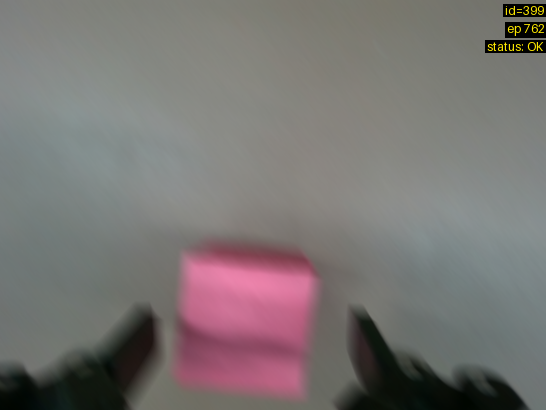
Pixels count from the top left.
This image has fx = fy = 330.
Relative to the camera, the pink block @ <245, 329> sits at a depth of 15.0 cm.
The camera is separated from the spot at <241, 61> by 20.6 cm.
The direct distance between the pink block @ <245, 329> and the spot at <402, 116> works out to 15.7 cm.
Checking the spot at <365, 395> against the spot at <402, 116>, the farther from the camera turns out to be the spot at <402, 116>.
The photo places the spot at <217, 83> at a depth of 20.7 cm.
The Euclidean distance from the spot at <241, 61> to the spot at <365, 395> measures 19.1 cm.
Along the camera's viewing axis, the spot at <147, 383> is 21.0 cm out.
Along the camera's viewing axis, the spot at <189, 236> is 20.8 cm out.
